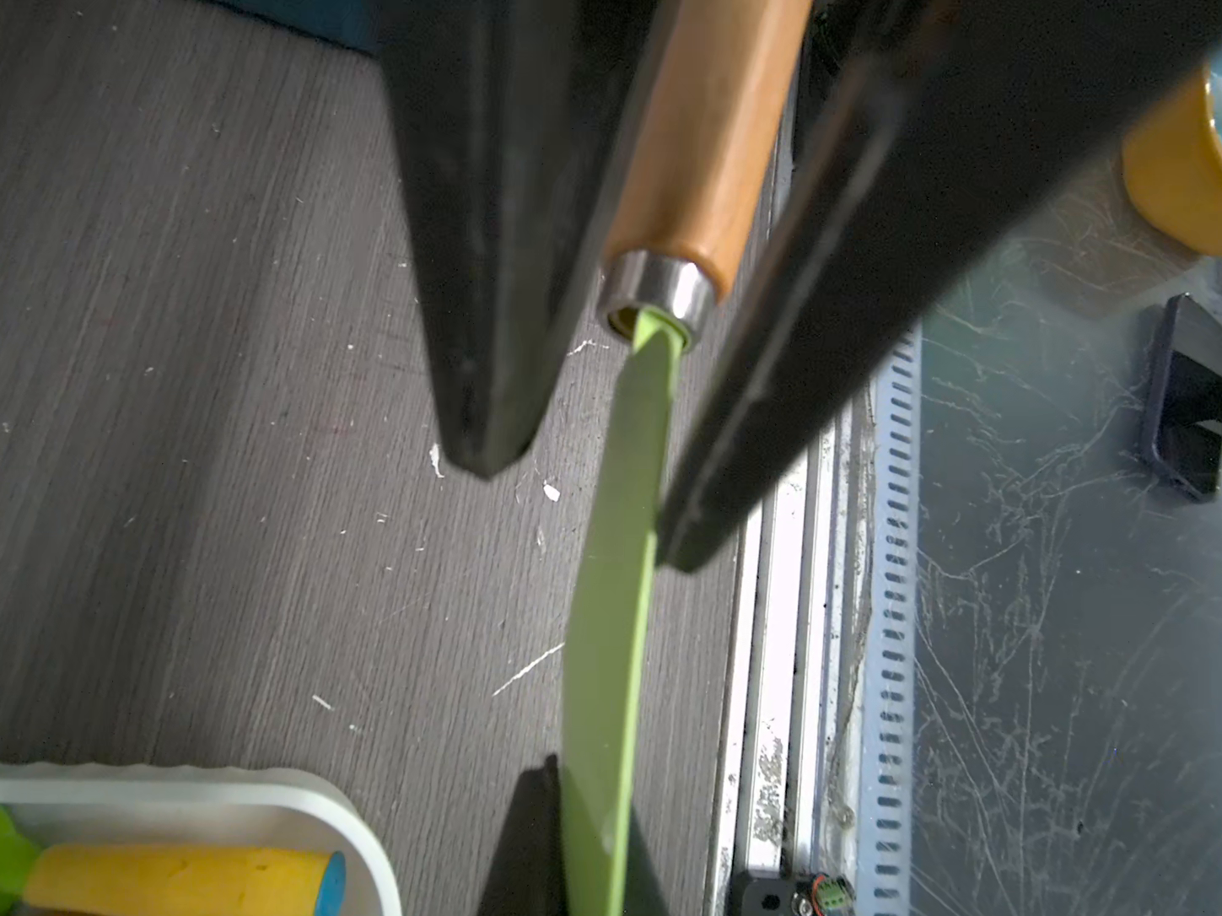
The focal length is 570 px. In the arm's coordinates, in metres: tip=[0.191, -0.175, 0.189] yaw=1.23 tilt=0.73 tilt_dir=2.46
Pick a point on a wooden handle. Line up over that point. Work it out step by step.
Wooden handle: at (705, 146)
Where the gripper would land: (448, 681)
Error right in the image ≈ 0.012 m
Error up in the image ≈ 0.091 m
Image right, in the arm's axes = (cos(yaw), sin(yaw)) = (cos(1.23), sin(1.23)) = (0.334, 0.942)
Image up, in the arm's axes = (-sin(yaw), cos(yaw)) = (-0.942, 0.334)
Move = error right × image right + error up × image up = 0.012 × (0.334, 0.942) + 0.091 × (-0.942, 0.334) = (-0.082, 0.042) m
New position = tip + move = (0.191, -0.175) + (-0.082, 0.042) = (0.109, -0.133) m
Length of the move = √((-0.082)² + 0.042²) = 0.092 m
Lined up before the move (within 0.02 m)? 0.092 ≥ 0.02, so no
